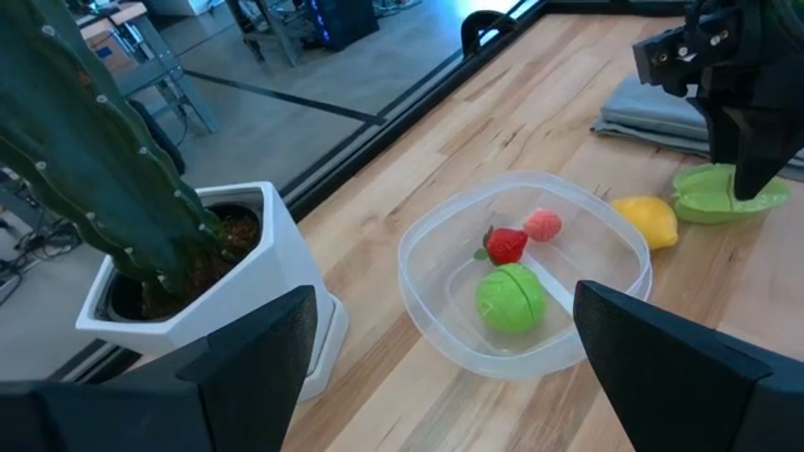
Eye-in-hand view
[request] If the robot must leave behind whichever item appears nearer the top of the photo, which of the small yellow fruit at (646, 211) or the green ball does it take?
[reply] The green ball.
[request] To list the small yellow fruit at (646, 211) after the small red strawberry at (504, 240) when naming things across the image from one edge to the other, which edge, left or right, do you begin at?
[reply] Left.
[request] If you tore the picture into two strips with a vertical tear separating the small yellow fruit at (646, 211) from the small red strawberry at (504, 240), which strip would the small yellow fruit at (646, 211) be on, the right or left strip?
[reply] Right.
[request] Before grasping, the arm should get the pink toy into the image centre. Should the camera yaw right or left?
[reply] Right.
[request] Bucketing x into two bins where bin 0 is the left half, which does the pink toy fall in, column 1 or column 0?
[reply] Column 1.
